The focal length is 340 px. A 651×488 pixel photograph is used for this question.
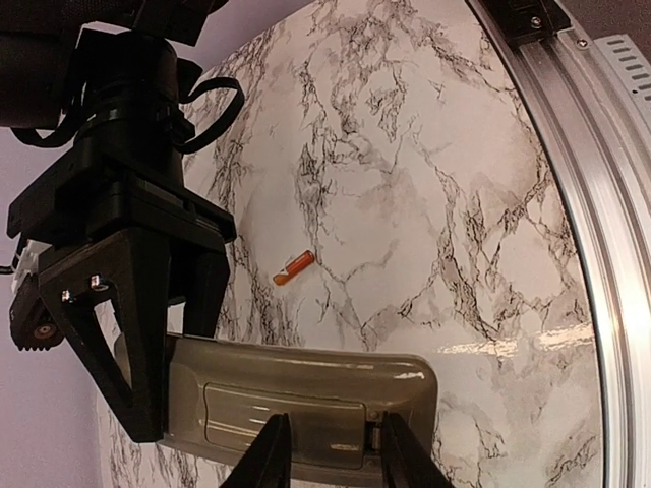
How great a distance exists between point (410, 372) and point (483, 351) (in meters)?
0.137

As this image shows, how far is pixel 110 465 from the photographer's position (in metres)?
0.421

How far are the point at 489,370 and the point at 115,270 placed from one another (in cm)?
21.5

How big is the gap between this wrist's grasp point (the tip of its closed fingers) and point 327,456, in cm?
1.2

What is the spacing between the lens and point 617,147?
0.182 metres

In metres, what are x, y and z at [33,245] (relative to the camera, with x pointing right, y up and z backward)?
(-0.146, 0.003, -0.124)

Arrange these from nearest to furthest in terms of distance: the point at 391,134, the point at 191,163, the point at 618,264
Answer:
1. the point at 618,264
2. the point at 391,134
3. the point at 191,163

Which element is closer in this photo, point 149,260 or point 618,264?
point 149,260

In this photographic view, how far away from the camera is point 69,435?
43.9cm

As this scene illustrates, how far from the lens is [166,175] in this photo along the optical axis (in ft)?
0.451

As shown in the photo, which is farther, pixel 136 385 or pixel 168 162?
pixel 168 162

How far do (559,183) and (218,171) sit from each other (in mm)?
387

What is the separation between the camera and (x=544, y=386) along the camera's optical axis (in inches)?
6.96

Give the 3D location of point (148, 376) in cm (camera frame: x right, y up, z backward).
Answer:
(-6.4, -4.4, -10.3)

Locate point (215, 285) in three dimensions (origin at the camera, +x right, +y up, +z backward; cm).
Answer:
(-5.2, -1.5, -14.7)

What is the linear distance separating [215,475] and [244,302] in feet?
0.633

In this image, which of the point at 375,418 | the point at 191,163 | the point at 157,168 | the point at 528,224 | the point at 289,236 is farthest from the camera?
the point at 191,163

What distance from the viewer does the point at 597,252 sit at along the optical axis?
0.587ft

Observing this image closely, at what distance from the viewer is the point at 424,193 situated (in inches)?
10.27

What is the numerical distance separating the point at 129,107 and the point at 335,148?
0.722 ft

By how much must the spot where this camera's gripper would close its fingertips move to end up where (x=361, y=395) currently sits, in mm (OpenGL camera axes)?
(8, 10, -4)

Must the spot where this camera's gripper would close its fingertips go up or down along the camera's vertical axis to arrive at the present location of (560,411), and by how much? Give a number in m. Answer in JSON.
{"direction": "down", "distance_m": 0.047}

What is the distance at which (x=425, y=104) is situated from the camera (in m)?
0.282

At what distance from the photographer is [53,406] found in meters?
0.434

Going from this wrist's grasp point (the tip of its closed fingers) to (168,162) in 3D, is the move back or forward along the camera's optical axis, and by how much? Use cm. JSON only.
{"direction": "forward", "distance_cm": 4.7}

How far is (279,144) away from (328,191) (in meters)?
0.104
